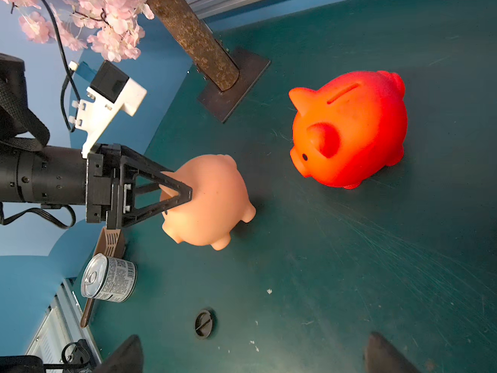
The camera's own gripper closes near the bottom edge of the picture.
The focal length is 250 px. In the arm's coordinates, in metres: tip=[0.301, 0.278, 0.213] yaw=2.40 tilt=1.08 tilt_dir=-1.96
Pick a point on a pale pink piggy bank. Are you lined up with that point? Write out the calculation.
Pale pink piggy bank: at (200, 222)
Spot straight below the gripper: (363, 362)
Gap right in the image ≈ -0.142 m
Gap up in the image ≈ 0.141 m
Image right, in the arm's axes = (cos(yaw), sin(yaw)) = (cos(2.40), sin(2.40)) = (-0.737, 0.675)
Image up, in the arm's axes = (-sin(yaw), cos(yaw)) = (-0.675, -0.737)
Move = gap right × image right + gap up × image up = -0.142 × (-0.737, 0.675) + 0.141 × (-0.675, -0.737) = (0.009, -0.200) m
New position = tip + move = (0.301, 0.278) + (0.009, -0.200) = (0.310, 0.078) m
Distance to move = √(0.009² + (-0.200)²) = 0.200 m
Lined up (within 0.02 m)? 0.200 ≥ 0.02, so no
